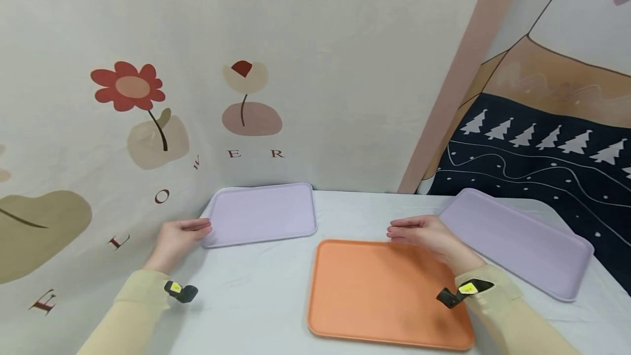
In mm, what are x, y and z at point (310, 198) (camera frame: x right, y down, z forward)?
(-42, 73, 706)

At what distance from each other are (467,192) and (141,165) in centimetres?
82.1

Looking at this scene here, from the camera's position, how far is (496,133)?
1.867 feet

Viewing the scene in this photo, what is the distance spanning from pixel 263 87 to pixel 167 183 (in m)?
0.325

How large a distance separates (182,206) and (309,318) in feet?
1.344

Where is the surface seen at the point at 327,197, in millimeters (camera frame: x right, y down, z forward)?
(10, 71, 715)

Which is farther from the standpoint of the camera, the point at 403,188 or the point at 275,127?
the point at 403,188

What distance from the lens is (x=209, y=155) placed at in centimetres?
64.5

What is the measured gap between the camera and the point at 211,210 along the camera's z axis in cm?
66.5

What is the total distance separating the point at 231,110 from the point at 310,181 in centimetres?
31.6

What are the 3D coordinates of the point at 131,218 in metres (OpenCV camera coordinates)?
(-0.375, 0.090, 0.451)

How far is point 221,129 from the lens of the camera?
0.597 m

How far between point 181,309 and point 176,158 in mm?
359

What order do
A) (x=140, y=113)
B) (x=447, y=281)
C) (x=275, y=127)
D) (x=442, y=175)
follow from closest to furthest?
(x=140, y=113)
(x=447, y=281)
(x=275, y=127)
(x=442, y=175)

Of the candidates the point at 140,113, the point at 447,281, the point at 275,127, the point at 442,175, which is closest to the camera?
the point at 140,113

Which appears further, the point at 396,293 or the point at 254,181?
the point at 254,181

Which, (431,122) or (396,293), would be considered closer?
(396,293)

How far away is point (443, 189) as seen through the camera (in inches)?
28.40

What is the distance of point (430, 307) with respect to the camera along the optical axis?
1.479ft

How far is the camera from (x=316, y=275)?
20.03 inches

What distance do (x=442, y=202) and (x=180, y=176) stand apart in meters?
0.703

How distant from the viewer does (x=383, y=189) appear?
0.721 metres

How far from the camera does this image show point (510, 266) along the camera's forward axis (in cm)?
50.8
